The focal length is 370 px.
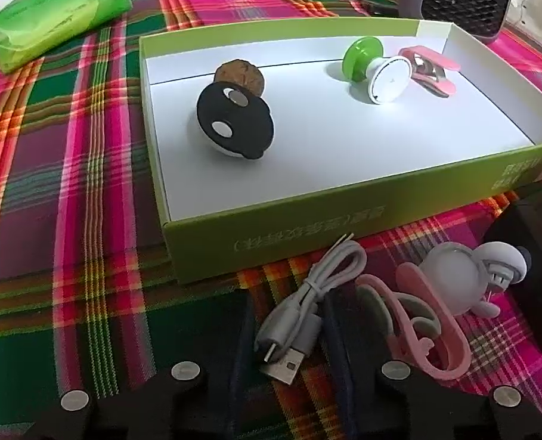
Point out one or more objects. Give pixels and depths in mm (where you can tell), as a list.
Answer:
- coiled white USB cable (310, 282)
- black disc (235, 121): 165 mm
- green box (349, 213): 129 mm
- white round gadget (456, 273): 122 mm
- green tissue pack (50, 11): 238 mm
- pink clip (429, 73): 223 mm

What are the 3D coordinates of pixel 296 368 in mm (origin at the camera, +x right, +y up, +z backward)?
(8, -47, -111)

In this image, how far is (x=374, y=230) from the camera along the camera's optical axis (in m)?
0.146

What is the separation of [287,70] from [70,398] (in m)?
0.219

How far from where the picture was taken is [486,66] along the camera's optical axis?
0.223 metres

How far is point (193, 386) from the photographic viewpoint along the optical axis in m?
0.072

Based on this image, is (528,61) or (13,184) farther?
(528,61)

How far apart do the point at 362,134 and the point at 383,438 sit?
16.0 cm

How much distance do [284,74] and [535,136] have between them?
177mm

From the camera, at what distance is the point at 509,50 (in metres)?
0.318

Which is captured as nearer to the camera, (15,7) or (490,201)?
(490,201)

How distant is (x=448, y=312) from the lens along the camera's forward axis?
0.370ft

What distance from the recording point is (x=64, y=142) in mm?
181

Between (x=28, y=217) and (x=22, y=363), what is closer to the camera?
(x=22, y=363)

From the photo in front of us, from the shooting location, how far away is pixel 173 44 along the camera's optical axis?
0.643ft

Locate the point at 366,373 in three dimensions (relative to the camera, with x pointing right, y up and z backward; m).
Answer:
(0.022, -0.036, -0.078)

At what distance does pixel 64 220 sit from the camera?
0.486 feet

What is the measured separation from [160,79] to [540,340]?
247mm
